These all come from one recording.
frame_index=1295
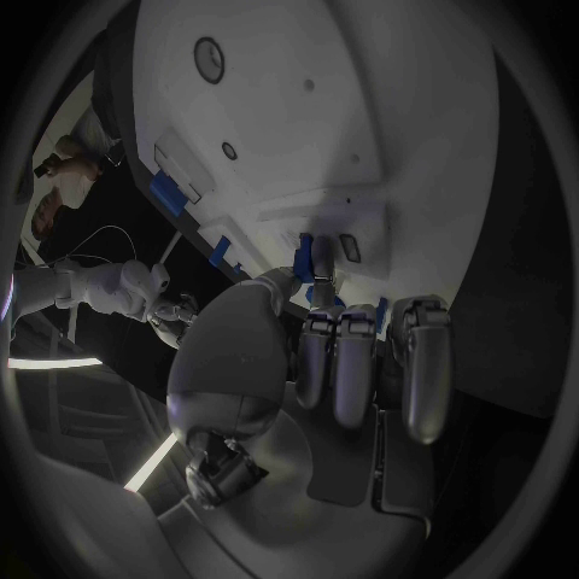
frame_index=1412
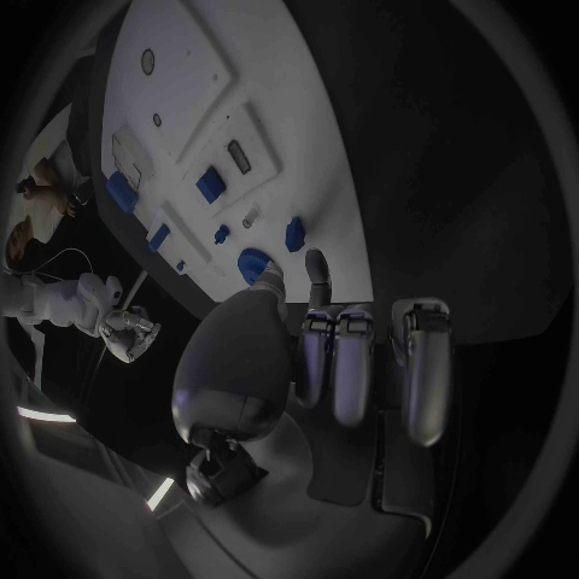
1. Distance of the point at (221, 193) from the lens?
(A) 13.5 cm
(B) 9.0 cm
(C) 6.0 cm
(A)
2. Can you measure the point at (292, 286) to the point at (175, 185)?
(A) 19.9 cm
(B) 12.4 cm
(A)
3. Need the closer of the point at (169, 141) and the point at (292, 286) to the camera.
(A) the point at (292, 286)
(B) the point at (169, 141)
(B)
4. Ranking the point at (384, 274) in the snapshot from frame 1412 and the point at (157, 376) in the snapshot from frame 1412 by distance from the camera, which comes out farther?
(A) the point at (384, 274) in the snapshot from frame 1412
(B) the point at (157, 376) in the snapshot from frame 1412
(B)
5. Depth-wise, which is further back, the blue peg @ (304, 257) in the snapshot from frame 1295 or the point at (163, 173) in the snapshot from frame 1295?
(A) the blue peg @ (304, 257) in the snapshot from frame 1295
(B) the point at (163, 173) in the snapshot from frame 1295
(B)
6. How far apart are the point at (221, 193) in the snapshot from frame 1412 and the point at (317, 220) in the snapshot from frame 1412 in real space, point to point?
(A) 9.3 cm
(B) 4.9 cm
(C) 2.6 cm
(A)
